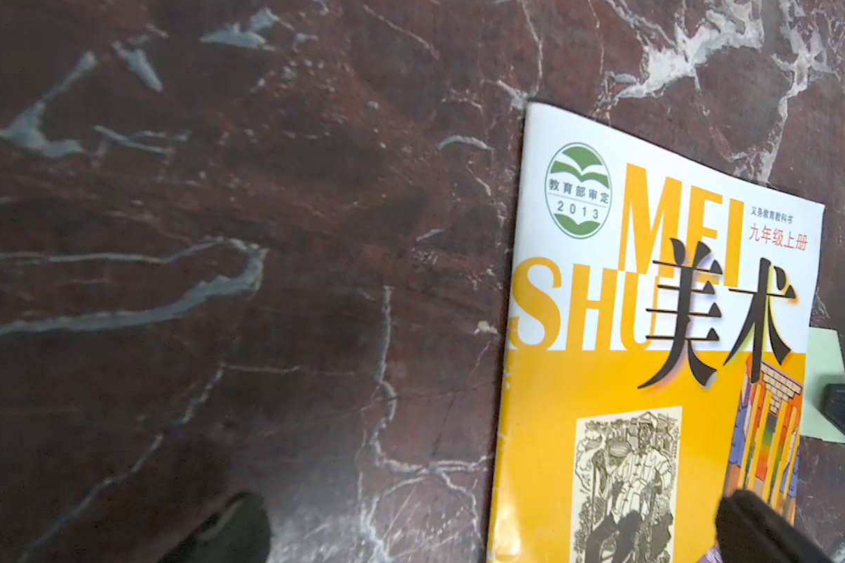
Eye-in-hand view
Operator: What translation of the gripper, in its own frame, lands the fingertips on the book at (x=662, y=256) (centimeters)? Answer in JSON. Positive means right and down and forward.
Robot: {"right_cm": 6.7, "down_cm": -0.1, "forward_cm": 10.0}
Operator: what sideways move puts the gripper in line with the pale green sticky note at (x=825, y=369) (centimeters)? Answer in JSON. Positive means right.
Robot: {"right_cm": 18.8}
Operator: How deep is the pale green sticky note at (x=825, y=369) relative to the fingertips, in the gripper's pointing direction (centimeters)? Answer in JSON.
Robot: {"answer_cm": 14.3}
